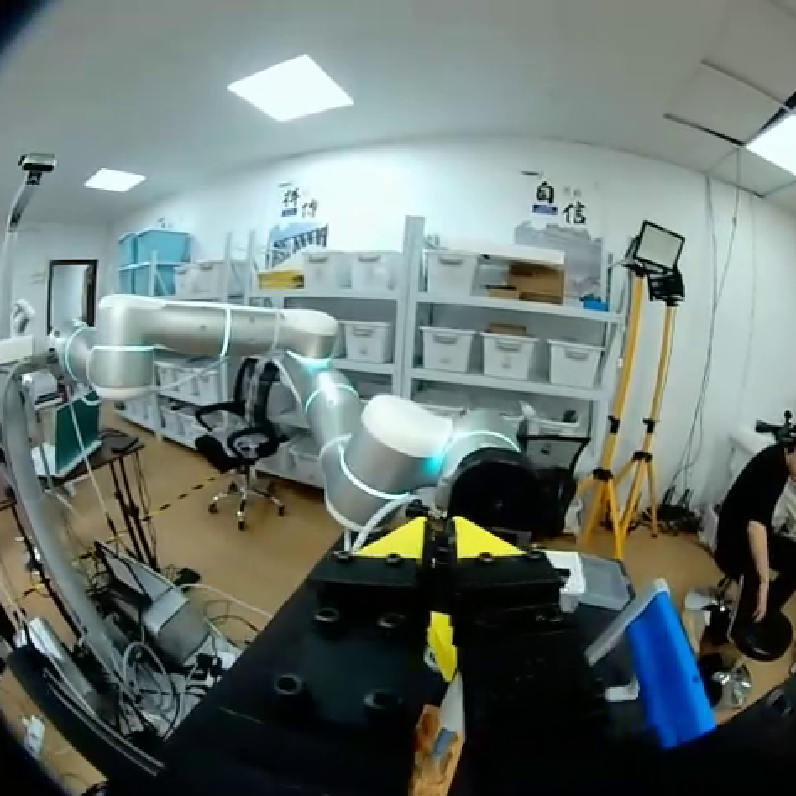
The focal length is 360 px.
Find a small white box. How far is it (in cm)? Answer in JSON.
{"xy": [447, 345], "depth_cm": 186.3}
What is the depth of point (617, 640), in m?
0.32
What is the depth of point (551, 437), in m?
1.37
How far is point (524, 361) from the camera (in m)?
1.81
